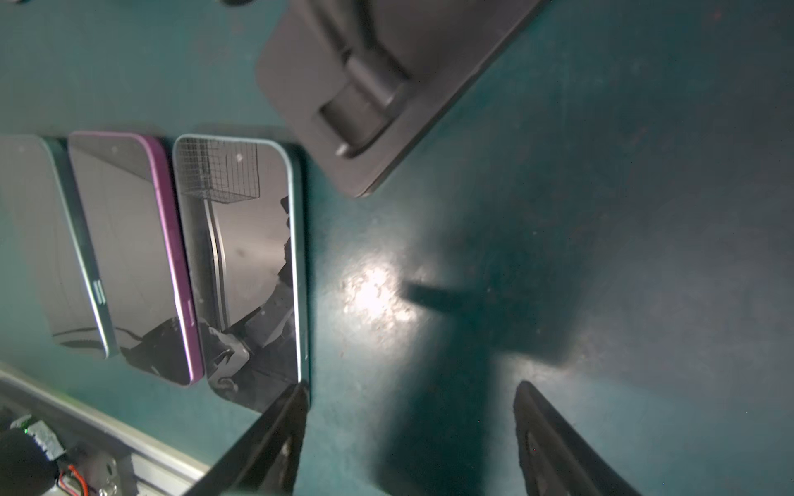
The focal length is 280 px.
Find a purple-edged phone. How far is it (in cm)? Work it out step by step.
Pixel: (120, 162)
Edge pixels: (111, 132), (174, 382)
Span in the image = √((174 − 111)² + (382 − 132)²) = 258 px
Physical span ≈ 14.9 cm
Depth = focal length × physical span / span in the image = 280 × 14.9 / 258 = 16.2 cm
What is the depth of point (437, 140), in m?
0.111
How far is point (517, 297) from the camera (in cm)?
11.5
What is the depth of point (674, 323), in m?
0.100
